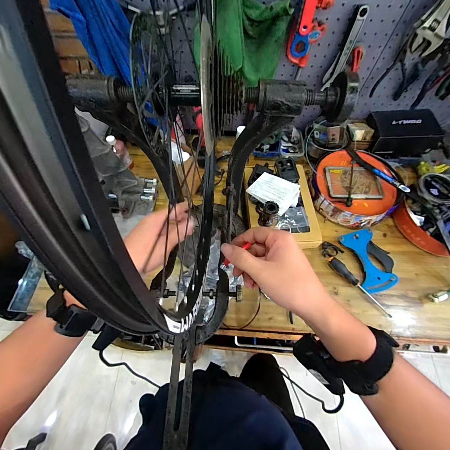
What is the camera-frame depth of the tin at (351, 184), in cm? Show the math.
Edges: (312, 195), (402, 195)
Physical size parallel to the image plane ≈ 32.3 cm
Size in the image = 402 − 312 = 90 px
Focal length ≈ 220 px
Distance = focal length × physical size / size in the image = 220 × 32.3 / 90 = 79.0 cm
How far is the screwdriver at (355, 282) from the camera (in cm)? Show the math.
Edges: (328, 260), (391, 316)
Physical size parallel to the image plane ≈ 25.8 cm
Size in the image = √((391 − 328)² + (316 − 260)²) = 84 px
Distance = focal length × physical size / size in the image = 220 × 25.8 / 84 = 67.6 cm
